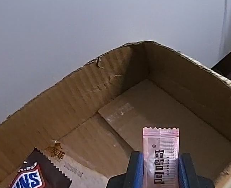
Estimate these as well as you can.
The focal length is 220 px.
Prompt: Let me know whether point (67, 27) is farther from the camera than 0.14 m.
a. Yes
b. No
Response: a.

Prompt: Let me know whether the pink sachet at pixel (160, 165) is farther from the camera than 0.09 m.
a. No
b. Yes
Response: b.

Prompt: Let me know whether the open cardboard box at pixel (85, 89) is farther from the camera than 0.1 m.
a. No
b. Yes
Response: b.

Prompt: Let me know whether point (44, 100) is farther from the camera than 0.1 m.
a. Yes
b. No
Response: a.

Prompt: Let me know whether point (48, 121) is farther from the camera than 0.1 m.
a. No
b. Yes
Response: b.

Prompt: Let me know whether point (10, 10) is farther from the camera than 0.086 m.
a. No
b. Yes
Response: b.

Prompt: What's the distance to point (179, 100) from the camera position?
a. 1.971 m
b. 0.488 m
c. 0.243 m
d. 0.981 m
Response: c.

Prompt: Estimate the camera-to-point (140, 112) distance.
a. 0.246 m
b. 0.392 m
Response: a.

